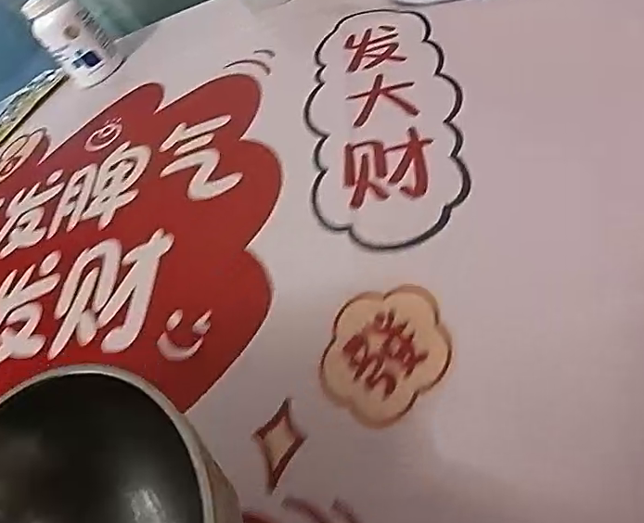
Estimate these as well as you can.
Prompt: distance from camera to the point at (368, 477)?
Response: The image puts the point at (368, 477) at a depth of 0.179 meters.

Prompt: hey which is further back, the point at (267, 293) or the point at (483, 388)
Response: Given the point at (267, 293) and the point at (483, 388), the farther one from the lens is the point at (267, 293).

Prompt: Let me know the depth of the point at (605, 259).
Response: The point at (605, 259) lies at roughly 0.202 meters from the camera.

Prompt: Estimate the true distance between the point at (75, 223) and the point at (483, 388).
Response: The distance of the point at (75, 223) from the point at (483, 388) is about 0.270 meters.

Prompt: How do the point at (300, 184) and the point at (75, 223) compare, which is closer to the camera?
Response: Between the point at (75, 223) and the point at (300, 184), the nearer to the camera turns out to be the point at (300, 184).

